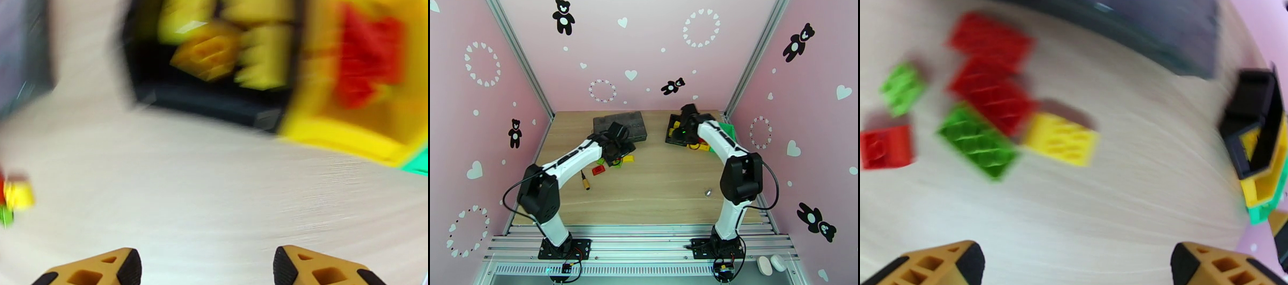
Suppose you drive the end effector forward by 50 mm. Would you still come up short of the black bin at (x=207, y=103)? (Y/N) Y
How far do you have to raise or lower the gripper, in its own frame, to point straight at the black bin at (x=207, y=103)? 30 mm up
